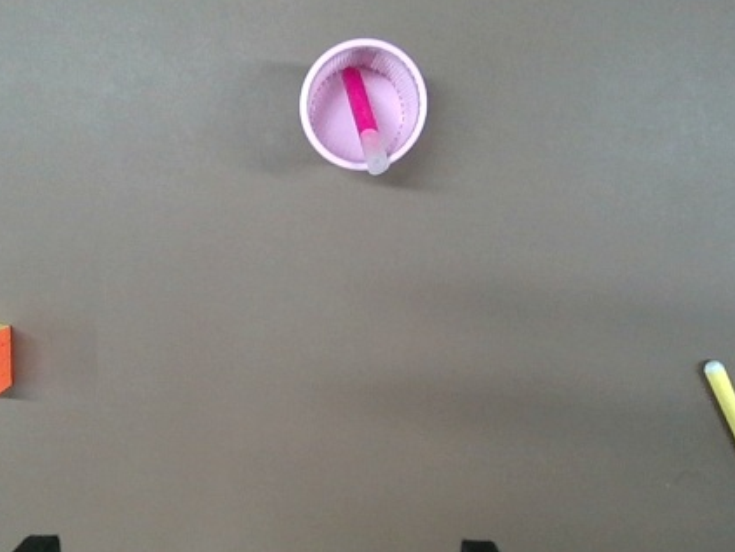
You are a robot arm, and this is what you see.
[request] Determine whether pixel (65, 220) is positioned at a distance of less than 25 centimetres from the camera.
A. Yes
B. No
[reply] B
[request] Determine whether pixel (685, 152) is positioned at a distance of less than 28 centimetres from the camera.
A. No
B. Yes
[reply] A
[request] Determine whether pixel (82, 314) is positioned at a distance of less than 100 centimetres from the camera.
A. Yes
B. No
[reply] A
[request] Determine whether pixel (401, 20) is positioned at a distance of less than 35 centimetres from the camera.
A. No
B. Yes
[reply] A
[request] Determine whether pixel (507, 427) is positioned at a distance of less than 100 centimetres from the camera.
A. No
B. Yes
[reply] B
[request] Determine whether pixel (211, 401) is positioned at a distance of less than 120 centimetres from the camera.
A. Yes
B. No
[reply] A
